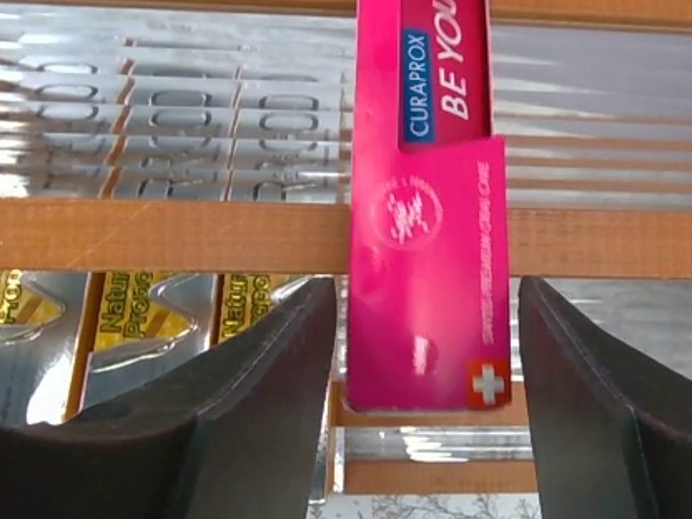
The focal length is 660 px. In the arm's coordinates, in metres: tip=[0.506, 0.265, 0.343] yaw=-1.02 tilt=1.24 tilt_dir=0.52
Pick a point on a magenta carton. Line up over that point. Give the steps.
Magenta carton: pixel (428, 257)
Spot straight below the gripper: (425, 290)
Offset right in the image ≈ 0.000 m
Offset up in the image ≈ 0.004 m
Image right, in the arm's axes = (cos(yaw), sin(yaw)) = (cos(-1.02), sin(-1.02)) = (0.523, -0.852)
Image up, in the arm's axes = (-sin(yaw), cos(yaw)) = (0.852, 0.523)
Move = offset right × image right + offset up × image up = 0.000 × (0.523, -0.852) + 0.004 × (0.852, 0.523) = (0.003, 0.002) m
Goal = tip + move = (0.506, 0.265) + (0.003, 0.002) = (0.509, 0.267) m
Length of the move = √(0.003² + 0.002²) = 0.004 m
Already lined up (within 0.02 m)? 0.004 < 0.02, so yes
